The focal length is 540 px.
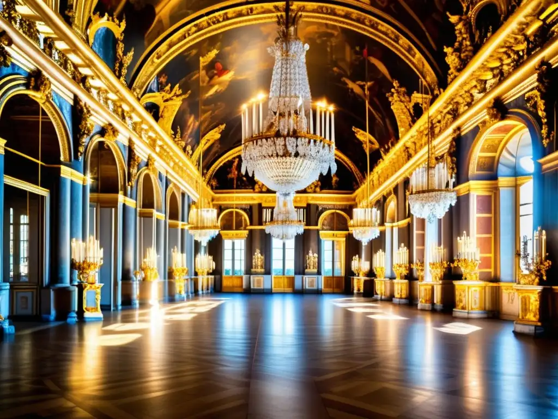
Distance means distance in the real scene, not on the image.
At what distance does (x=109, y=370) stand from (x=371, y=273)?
2350 cm

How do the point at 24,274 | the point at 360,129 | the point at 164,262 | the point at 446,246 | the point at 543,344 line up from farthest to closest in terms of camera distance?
the point at 360,129
the point at 164,262
the point at 446,246
the point at 24,274
the point at 543,344

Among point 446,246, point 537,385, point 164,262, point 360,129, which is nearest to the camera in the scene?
point 537,385

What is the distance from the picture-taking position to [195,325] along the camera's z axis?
1159 cm

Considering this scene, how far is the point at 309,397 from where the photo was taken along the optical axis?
5.12 m

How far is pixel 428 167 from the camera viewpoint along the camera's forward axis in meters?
12.1

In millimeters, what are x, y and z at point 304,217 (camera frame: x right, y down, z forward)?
(1507, 502, 32312)

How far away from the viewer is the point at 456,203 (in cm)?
1528

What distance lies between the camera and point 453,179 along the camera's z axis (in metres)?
14.7

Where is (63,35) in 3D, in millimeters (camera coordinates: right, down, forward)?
(-4279, -3457, 10789)

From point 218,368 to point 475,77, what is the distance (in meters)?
9.91

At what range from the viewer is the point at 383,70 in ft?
62.5

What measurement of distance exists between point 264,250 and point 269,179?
21.1m

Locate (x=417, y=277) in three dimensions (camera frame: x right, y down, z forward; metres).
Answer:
(5.04, 2.48, 19.84)

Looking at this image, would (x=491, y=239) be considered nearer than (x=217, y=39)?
Yes

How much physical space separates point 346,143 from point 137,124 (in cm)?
1486

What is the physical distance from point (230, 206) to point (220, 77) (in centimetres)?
1263

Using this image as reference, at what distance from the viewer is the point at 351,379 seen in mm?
5961

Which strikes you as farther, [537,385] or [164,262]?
[164,262]

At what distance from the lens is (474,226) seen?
46.6 feet

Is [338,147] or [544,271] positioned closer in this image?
[544,271]

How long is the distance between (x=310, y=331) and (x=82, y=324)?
484cm

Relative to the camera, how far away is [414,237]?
1952 centimetres
